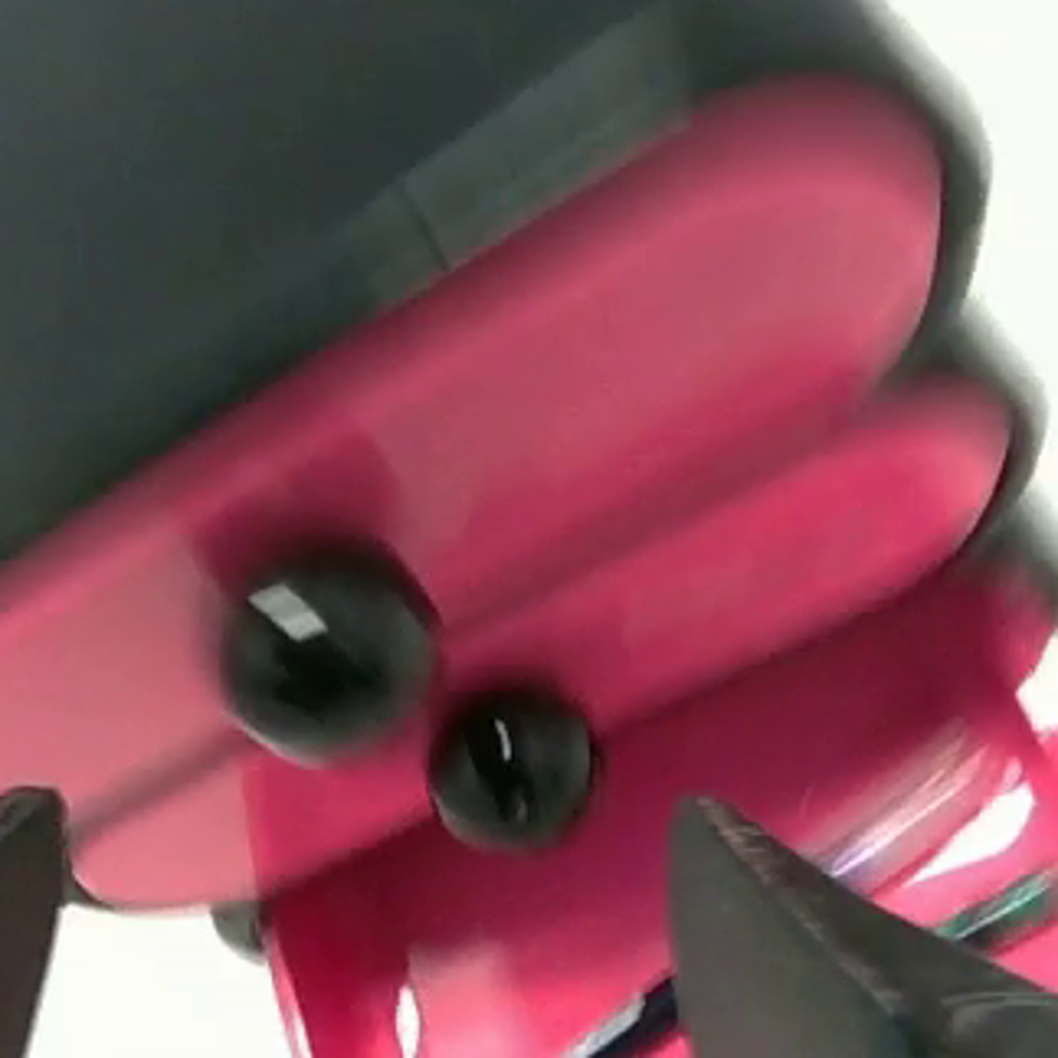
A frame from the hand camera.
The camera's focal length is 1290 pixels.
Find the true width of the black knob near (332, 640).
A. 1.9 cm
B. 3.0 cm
B

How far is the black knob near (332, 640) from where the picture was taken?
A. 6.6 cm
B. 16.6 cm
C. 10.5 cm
B

